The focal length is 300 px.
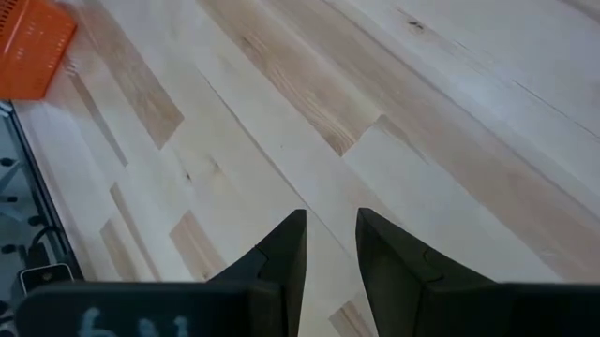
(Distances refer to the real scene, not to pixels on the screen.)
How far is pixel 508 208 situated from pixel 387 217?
2.79 inches

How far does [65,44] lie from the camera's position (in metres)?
0.420

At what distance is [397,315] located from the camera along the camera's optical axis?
0.071 metres

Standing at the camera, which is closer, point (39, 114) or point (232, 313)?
point (232, 313)

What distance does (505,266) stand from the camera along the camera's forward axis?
177mm

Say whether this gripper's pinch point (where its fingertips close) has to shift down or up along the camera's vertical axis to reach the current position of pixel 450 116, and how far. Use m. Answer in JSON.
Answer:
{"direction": "up", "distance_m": 0.054}

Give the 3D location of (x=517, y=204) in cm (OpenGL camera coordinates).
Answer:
(12.5, -1.9, -17.7)

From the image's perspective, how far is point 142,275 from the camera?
314 mm

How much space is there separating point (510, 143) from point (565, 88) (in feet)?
0.134

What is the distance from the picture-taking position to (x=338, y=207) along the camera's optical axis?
22.6cm

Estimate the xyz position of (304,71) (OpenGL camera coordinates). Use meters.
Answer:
(0.001, 0.082, -0.250)

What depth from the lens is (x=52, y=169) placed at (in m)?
0.413

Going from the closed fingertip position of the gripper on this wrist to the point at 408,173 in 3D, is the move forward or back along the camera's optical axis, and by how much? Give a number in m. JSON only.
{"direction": "forward", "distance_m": 0.097}

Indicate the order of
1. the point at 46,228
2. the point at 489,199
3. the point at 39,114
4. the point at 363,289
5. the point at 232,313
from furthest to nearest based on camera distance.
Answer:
the point at 39,114, the point at 46,228, the point at 363,289, the point at 489,199, the point at 232,313

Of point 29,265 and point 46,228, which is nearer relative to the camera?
point 29,265

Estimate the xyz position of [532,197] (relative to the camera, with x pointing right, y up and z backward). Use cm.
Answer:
(13.2, -1.4, -17.4)

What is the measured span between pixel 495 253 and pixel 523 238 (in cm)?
1.7

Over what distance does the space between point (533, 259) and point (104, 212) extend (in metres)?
0.404

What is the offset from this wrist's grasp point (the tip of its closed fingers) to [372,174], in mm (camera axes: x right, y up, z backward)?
(39, 17, -108)

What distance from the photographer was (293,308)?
74mm

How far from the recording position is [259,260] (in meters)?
0.068

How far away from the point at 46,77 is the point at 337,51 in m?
0.436

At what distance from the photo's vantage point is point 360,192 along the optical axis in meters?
0.220

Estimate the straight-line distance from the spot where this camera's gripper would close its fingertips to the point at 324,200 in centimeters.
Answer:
12.3

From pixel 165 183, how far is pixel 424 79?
0.843 ft

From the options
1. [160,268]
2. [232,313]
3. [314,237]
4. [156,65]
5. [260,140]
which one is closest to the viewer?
[232,313]

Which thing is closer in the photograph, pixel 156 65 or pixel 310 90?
pixel 310 90
